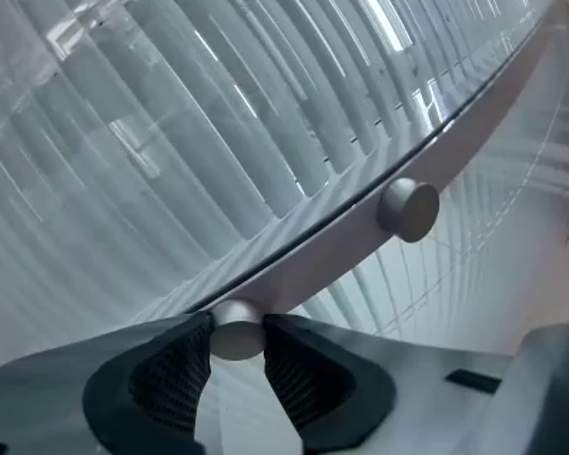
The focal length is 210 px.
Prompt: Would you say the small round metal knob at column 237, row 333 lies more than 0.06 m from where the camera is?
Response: Yep.

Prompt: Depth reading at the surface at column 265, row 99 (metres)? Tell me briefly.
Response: 0.099 m or so.

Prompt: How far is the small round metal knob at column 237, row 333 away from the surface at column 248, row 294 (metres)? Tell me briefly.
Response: Approximately 0.019 m.

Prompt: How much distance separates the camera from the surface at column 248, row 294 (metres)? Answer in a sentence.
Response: It's roughly 0.098 m from the lens.

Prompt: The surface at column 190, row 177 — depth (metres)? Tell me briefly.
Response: Roughly 0.098 m from the viewpoint.

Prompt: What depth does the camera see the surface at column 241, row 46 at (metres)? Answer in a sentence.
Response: It's roughly 0.084 m from the lens.

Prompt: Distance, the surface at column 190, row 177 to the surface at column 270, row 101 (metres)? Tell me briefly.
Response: Best guess: 0.057 m.

